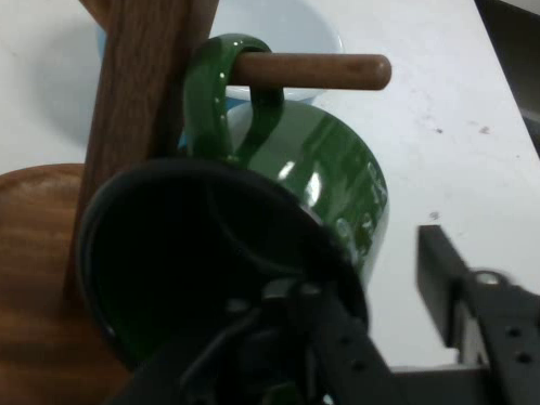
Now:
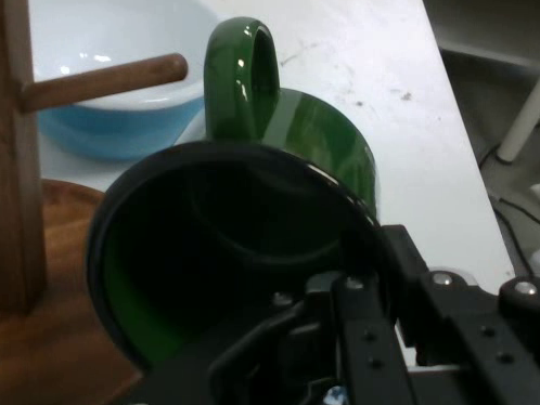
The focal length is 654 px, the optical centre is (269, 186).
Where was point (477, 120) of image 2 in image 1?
hidden
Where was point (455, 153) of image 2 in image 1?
[538, 193]
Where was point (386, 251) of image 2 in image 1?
moved
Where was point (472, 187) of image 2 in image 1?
out of view
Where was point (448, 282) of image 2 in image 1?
on the gripper
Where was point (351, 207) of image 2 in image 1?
moved
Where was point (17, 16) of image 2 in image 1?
out of view
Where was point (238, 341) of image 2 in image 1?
on the gripper
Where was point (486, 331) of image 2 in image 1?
on the gripper
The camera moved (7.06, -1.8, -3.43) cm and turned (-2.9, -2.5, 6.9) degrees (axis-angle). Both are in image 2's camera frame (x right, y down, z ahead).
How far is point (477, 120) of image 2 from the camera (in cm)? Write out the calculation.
Match in image 1: hidden, so can't triangulate
Depth by eye ≈ 147.2 cm
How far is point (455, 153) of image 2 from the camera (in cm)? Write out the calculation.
Match in image 1: (538, 193)
Lens distortion: small
Corrected for the turn = (538, 193) rotated by (2.9, 2.5, -6.9) degrees = (569, 125)
Parallax in x = 569 − 455 = 114 px
Pixels from centre = 569 − 269 = 300 px
Depth = (focal length × move right − pixels from centre × move ahead) / parallax = (654 × 7.06 − 300 × (-3.43)) / 114 = (4617.24 − (-1029)) / 114 = 5646.24 / 114 = 49.5 cm
